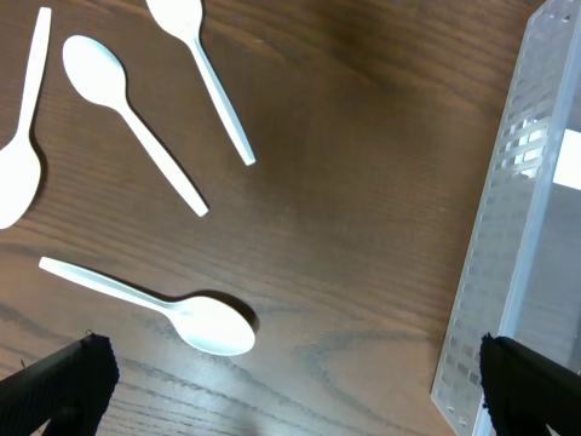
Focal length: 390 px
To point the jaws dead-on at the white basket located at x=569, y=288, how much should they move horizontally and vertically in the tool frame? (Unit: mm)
Move 219mm right and 113mm down.
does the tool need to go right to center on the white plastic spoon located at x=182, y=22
no
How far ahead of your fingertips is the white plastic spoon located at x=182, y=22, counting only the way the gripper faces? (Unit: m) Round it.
I'd say 0.26m.
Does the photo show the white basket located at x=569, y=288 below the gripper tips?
No.
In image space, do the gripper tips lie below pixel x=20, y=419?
No.
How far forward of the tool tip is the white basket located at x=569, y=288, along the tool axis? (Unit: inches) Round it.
Estimated 7in.
